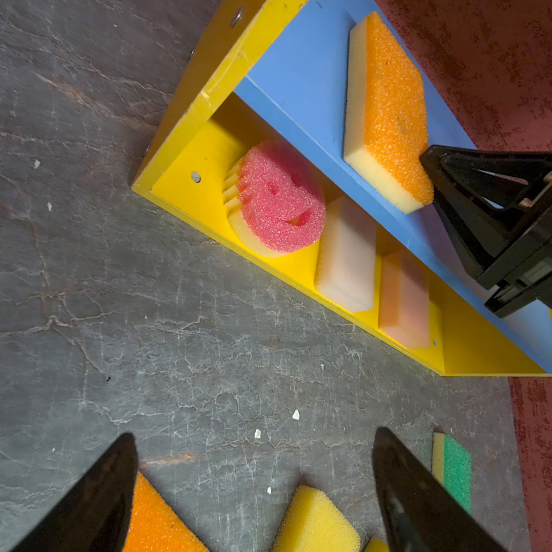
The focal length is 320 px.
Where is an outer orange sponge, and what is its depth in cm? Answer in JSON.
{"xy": [387, 108], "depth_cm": 19.8}
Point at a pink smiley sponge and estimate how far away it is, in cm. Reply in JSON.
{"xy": [273, 193], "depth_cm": 29.3}
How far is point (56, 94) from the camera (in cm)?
24.1
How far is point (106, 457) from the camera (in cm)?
8.1
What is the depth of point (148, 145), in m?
0.278
